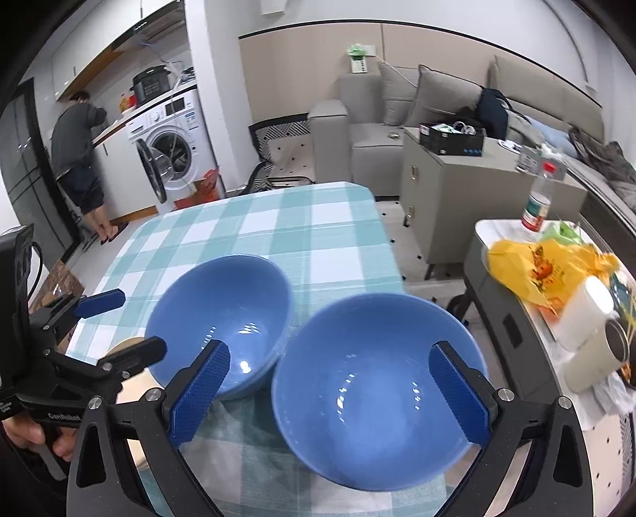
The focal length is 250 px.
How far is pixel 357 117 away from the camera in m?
1.467

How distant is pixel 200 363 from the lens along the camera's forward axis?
85mm

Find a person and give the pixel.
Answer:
(79, 147)

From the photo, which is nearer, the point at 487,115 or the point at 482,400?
the point at 482,400

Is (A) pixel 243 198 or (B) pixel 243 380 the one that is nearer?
(B) pixel 243 380

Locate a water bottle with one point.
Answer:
[538,199]

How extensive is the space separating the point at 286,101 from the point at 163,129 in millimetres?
928

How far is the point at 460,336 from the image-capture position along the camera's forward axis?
18.6 centimetres

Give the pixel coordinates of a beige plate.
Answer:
(128, 344)

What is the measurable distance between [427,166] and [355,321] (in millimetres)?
649

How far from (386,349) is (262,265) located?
0.511 ft

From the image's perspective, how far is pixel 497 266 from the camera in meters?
0.414

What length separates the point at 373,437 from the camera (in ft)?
0.601

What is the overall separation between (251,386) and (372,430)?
117 millimetres

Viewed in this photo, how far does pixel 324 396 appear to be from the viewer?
0.671 feet

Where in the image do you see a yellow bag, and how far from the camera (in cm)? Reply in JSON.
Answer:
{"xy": [532, 267], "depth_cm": 30.3}

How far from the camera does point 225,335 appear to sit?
11.11 inches

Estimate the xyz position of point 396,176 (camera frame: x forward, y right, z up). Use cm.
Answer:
(116.9, 35.0, 51.6)

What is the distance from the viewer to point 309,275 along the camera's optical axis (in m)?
0.369

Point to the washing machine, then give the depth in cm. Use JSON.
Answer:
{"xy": [174, 143], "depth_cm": 115.7}

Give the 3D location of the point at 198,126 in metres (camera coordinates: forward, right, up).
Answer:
(1.110, -0.789, 0.900)

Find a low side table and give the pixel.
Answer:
(497, 235)

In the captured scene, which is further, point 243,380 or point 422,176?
point 422,176
